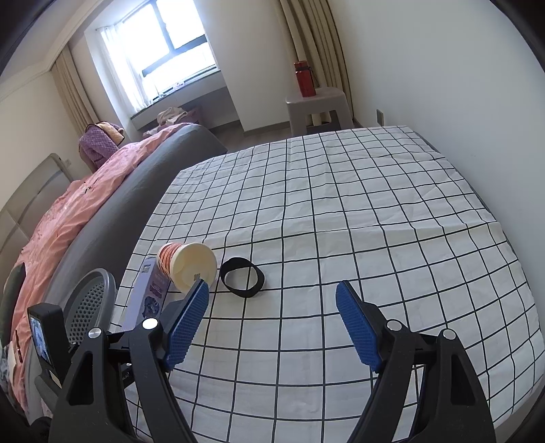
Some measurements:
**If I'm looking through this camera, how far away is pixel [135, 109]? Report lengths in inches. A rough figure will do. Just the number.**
76

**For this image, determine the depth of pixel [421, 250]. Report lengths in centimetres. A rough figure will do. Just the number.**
22

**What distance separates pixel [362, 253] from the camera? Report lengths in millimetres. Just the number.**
245

